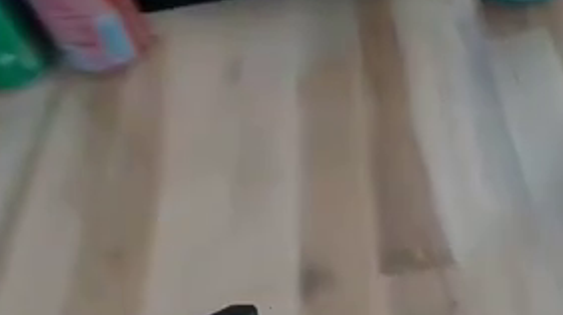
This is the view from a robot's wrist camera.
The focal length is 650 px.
The 3D distance between the spot at [222, 150] and the spot at [340, 210] comes to 10.1 cm.
Between the spot at [538, 44] and the spot at [316, 292], the one lying at greater depth is the spot at [538, 44].
The z-distance from the camera to the spot at [222, 150] is 43.6 cm.
Looking through the camera, the spot at [264, 22] is about 52.4 cm away.
The camera depth at the spot at [340, 210] is 37.3 cm.
The spot at [102, 142] lies at roughly 47.2 cm from the camera.
